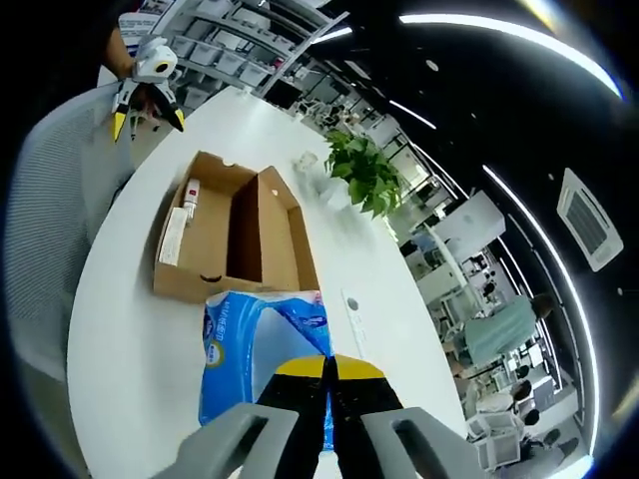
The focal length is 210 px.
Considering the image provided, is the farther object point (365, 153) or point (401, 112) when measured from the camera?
point (401, 112)

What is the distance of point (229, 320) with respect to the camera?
0.126 meters

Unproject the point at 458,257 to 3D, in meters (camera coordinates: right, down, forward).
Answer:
(3.286, 0.013, 4.698)

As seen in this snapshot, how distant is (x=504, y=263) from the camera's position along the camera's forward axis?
4914mm

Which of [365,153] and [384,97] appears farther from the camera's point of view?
[384,97]

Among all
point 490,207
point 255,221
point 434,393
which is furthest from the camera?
point 490,207

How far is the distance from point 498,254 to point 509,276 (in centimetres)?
79.8

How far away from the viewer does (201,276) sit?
0.738ft

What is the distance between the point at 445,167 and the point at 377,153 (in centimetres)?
608.9

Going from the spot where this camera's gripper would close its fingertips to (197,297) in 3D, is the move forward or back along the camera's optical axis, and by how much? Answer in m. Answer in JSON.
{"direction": "forward", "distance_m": 0.133}

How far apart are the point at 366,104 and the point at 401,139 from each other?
5.190ft

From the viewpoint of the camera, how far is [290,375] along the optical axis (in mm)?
82

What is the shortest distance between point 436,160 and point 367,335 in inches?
256.28

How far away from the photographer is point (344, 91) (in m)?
5.016

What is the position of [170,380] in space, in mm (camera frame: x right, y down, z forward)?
(-206, 159, 178)

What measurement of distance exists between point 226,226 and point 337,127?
6.542 meters

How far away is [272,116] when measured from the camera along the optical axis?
44.59 inches

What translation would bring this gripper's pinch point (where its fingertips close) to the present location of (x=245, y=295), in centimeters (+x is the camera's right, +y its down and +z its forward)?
(-7.3, -2.7, 1.6)

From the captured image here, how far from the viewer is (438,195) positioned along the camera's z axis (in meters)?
5.428

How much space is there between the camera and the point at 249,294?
146 mm

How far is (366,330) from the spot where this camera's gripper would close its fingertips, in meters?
0.434

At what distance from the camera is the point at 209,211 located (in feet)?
1.269

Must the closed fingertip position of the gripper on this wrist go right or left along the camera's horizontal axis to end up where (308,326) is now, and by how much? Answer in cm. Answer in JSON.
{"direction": "left", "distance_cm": 2.7}

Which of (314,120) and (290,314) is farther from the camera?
(314,120)

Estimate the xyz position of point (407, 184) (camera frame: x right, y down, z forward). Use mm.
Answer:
(2338, -2211, 5797)

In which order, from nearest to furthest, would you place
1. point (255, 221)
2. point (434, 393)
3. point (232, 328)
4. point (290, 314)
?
point (232, 328) < point (290, 314) < point (255, 221) < point (434, 393)

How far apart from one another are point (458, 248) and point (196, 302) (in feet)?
18.551
